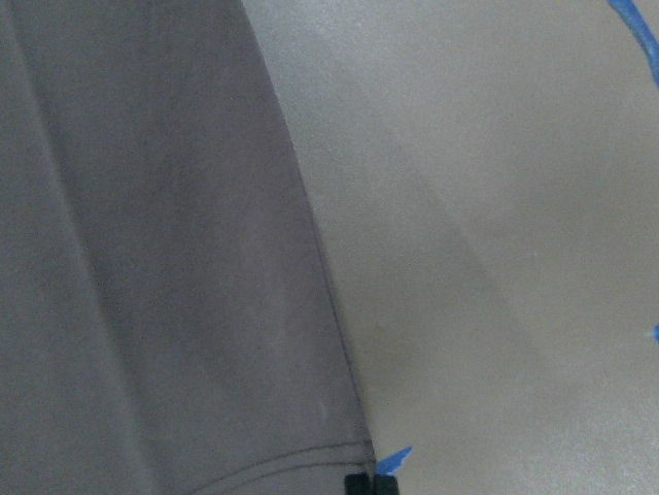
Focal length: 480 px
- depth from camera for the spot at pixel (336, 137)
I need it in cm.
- Maybe 22.7 cm.
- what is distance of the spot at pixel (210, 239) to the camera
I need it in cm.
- It's about 22.6 cm away.
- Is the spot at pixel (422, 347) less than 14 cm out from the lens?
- no
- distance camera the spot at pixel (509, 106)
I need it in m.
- That's 0.222 m.
